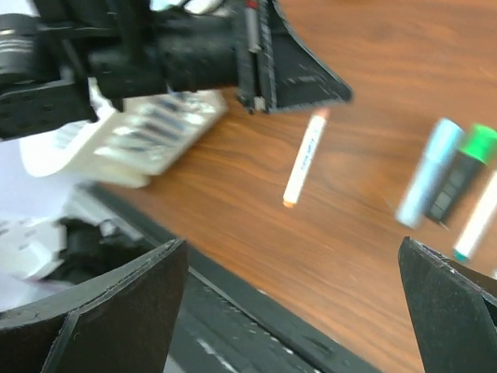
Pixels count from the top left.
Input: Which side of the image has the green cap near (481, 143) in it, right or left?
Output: right
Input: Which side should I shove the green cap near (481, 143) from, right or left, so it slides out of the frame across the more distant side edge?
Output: right
